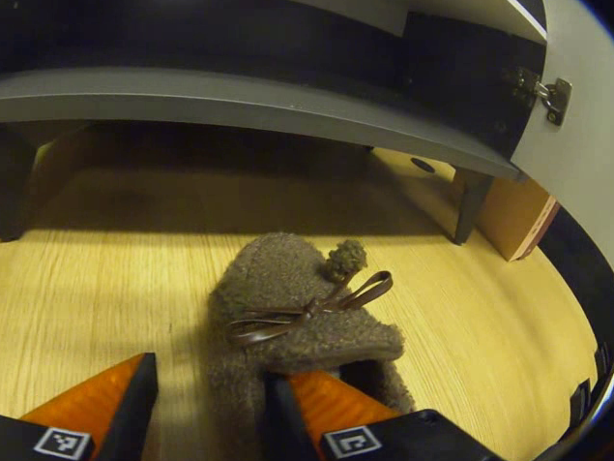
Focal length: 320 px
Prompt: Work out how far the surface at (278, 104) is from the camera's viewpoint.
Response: It's 0.155 m away.

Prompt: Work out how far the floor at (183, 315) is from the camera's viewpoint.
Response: It's 0.177 m away.

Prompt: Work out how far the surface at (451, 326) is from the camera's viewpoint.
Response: It's 0.256 m away.

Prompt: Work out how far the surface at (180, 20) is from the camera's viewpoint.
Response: It's 0.286 m away.

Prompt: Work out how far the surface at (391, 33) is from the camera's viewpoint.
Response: It's 0.401 m away.

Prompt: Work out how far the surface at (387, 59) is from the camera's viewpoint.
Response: It's 0.432 m away.

